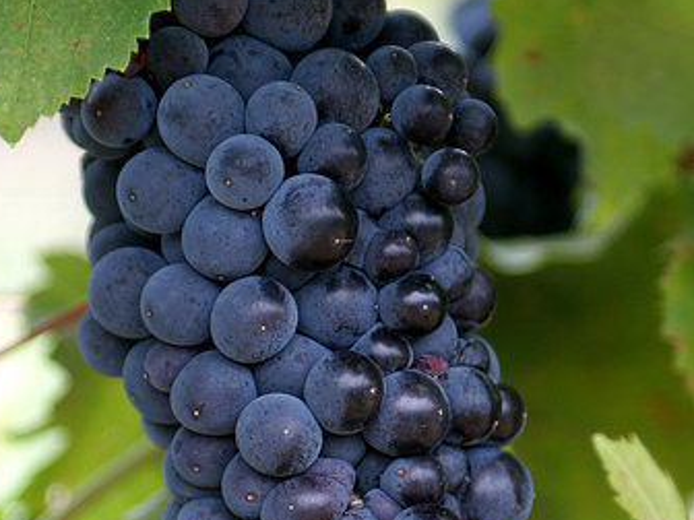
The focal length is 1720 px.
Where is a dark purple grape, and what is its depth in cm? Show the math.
Location: (310, 223)
Edge pixels: (298, 174), (323, 269)
Size in pixels = √((323 - 298)² + (269 - 174)²) = 98 px
Actual size ≈ 1.5 cm
Distance = focal length · actual size / size in pixels = 1720 · 1.5 / 98 = 26.3 cm
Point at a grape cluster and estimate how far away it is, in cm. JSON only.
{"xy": [312, 366], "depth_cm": 27.1}
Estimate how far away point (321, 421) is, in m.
0.27
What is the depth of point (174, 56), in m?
0.28
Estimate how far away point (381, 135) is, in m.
0.28
